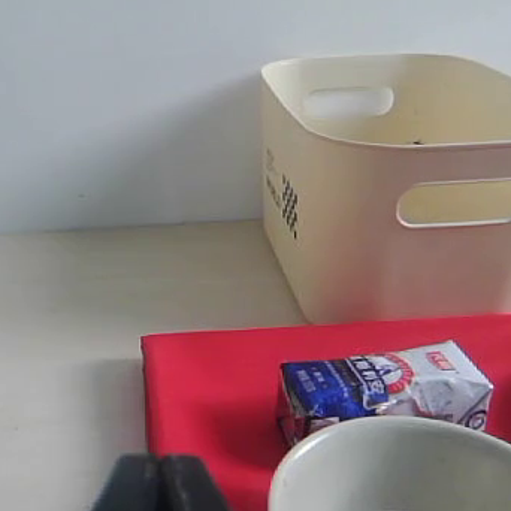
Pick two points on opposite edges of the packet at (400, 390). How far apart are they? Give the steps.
Real size ≈ 10.2 cm
Edge pixels: (278, 401), (491, 383)
Size in the image = √((491 − 278)² + (401 − 383)²) = 214 px
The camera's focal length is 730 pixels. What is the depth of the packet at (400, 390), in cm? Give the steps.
Depth = focal length × real size / size in the image = 730 × 10.2 / 214 = 34.8 cm
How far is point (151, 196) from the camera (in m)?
0.670
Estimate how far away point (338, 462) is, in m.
0.321
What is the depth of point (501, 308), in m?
0.487
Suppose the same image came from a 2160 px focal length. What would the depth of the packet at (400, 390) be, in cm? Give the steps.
Depth = focal length × real size / size in the image = 2160 × 10.2 / 214 = 103.0 cm
